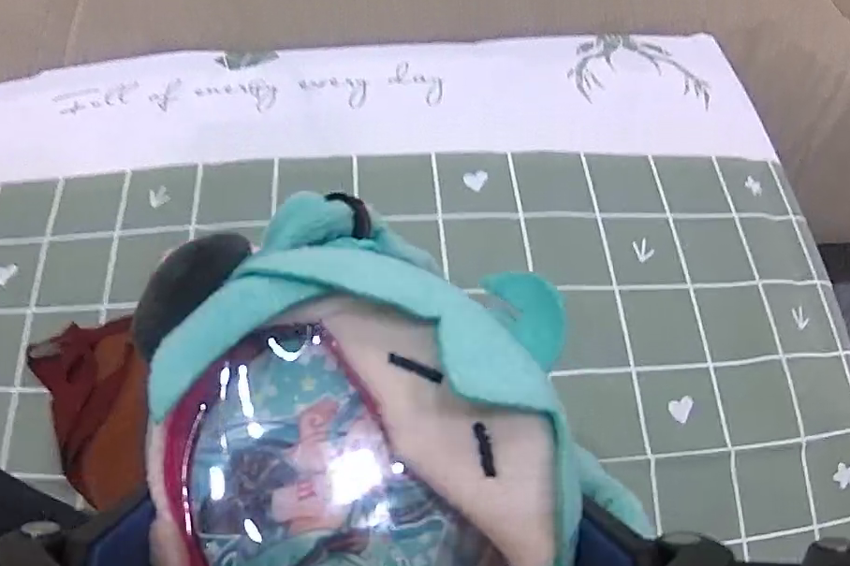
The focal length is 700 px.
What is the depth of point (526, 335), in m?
0.14
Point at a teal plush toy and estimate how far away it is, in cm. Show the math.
Pixel: (371, 477)
Opposite edges: (147, 445), (563, 413)
Apparent size = sqrt((563 - 147)^2 + (445 - 413)^2) = 417 px
True size ≈ 7.6 cm
Distance = focal length * true size / apparent size = 700 * 7.6 / 417 = 12.8 cm
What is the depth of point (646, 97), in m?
0.44
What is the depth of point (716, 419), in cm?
33.4
